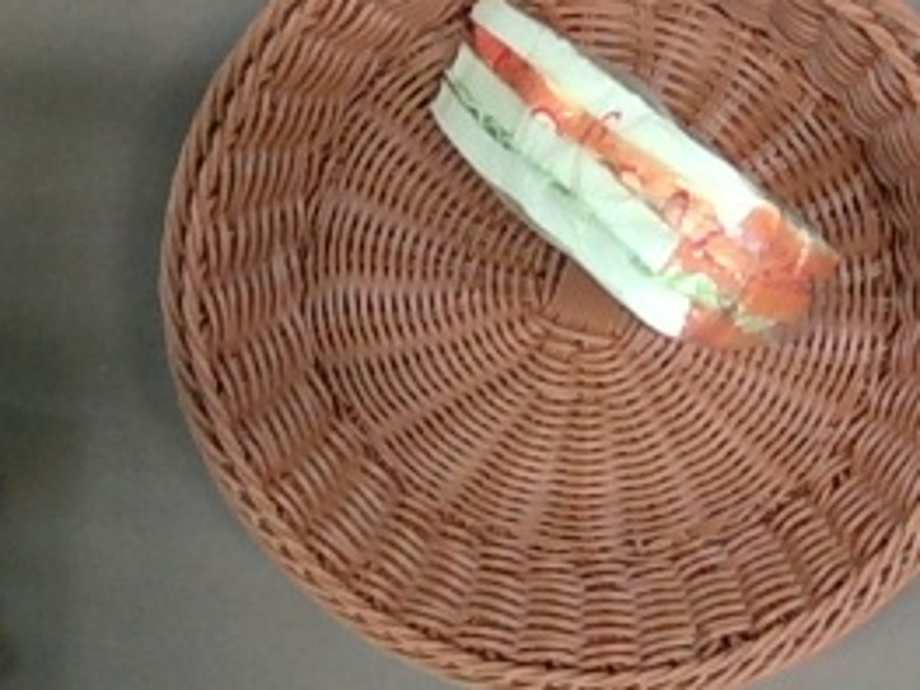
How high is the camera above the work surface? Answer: about 0.501 meters
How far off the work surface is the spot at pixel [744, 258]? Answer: about 0.107 meters
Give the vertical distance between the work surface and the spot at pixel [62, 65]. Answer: about 0.000 meters
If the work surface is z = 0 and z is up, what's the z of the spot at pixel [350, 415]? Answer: about 0.021 meters
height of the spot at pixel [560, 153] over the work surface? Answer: about 0.088 meters
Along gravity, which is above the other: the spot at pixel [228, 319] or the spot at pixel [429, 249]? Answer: the spot at pixel [228, 319]
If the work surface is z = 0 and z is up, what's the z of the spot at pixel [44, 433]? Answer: about 0.000 meters
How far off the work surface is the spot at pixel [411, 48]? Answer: about 0.028 meters
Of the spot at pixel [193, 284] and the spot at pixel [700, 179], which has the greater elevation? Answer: the spot at pixel [700, 179]
